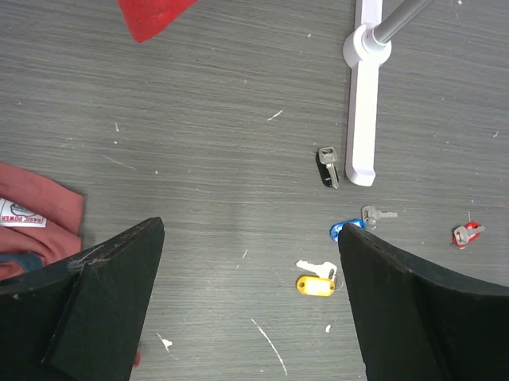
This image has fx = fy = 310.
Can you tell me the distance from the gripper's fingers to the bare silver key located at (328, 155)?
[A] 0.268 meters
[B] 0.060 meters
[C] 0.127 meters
A
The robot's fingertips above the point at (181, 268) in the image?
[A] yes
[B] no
A
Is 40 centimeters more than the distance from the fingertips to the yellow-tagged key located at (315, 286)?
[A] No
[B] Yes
B
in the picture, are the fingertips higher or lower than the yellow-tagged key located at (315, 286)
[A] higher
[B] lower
A
